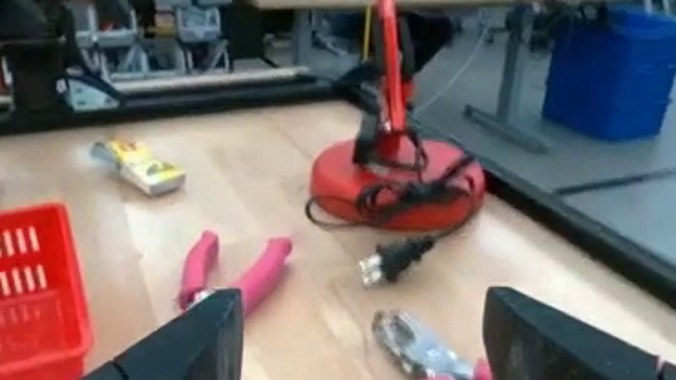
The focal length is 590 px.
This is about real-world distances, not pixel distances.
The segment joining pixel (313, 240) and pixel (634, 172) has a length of 275.1 centimeters.
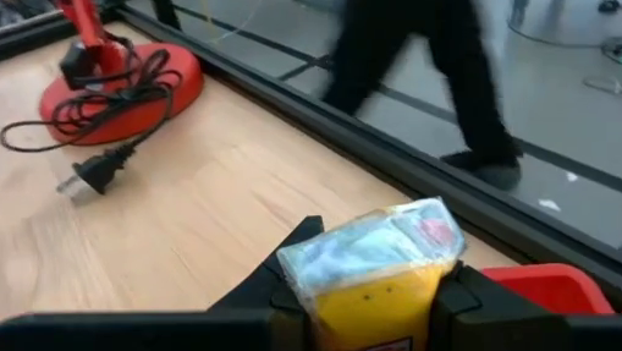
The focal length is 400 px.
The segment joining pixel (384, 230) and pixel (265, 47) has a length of 265.3 centimeters.
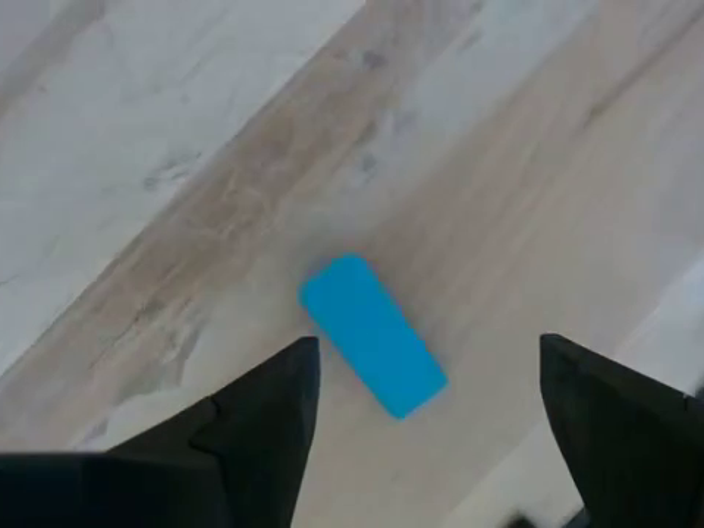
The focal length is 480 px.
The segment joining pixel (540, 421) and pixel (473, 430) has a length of 2.9 centimeters.
